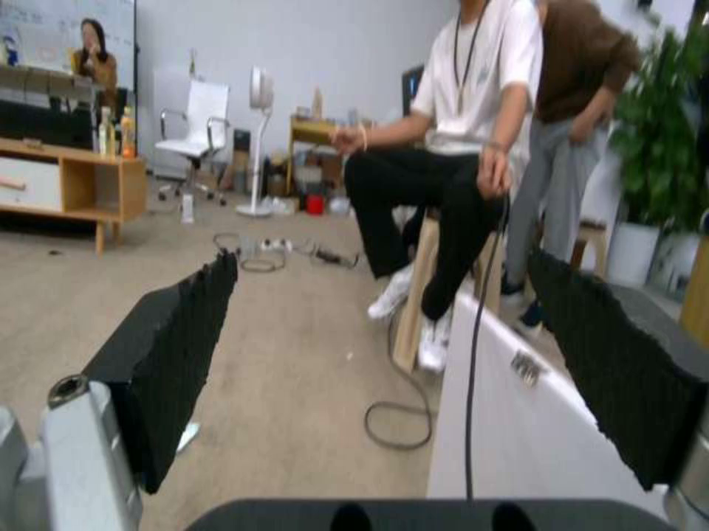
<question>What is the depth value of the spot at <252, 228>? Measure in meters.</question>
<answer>2.97 m</answer>
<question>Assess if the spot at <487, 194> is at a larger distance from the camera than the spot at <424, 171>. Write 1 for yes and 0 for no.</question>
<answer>0</answer>
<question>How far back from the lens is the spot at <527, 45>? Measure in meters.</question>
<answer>1.09 m</answer>
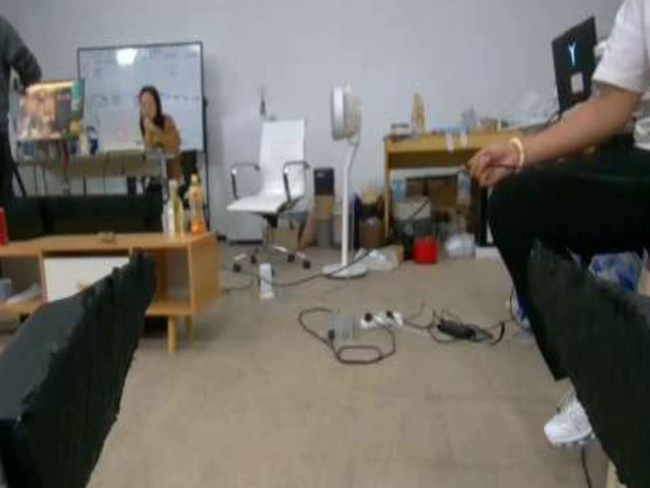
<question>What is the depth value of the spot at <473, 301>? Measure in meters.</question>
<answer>2.63 m</answer>
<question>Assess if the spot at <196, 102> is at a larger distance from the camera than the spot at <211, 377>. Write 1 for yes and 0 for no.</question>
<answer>1</answer>
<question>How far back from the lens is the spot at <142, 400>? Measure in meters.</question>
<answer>1.62 m</answer>
